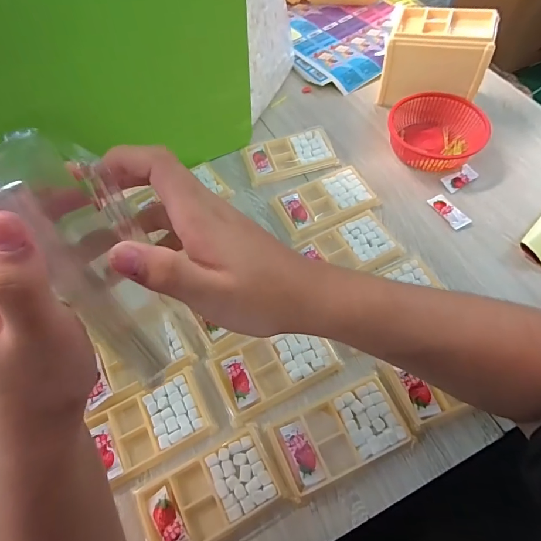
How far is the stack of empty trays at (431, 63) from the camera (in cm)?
56.2
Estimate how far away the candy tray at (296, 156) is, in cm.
56.2
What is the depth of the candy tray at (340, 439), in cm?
37.5
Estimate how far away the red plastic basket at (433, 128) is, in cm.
54.0
